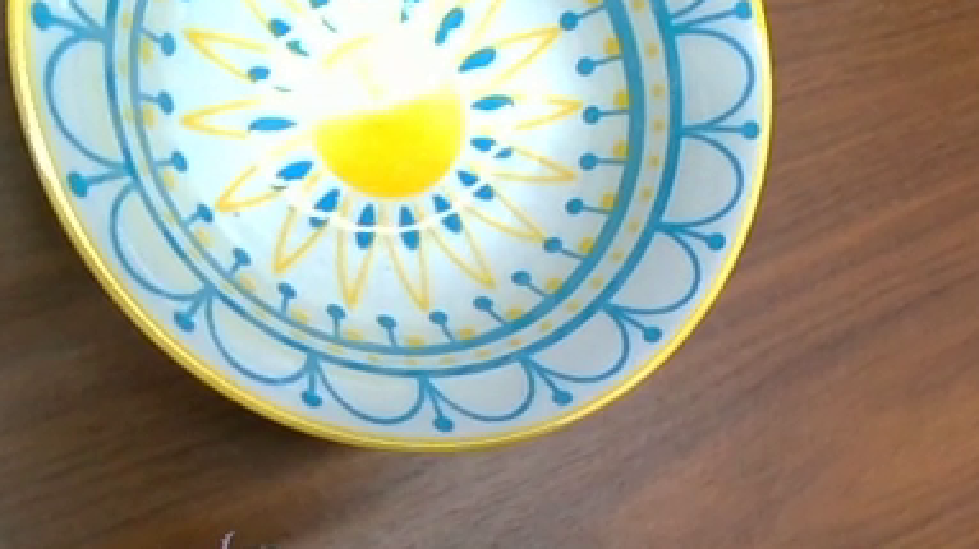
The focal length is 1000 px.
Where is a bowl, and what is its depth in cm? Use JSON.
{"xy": [394, 82], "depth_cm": 19.6}
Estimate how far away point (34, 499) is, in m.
0.19
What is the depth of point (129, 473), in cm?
19.3
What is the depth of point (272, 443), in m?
0.20
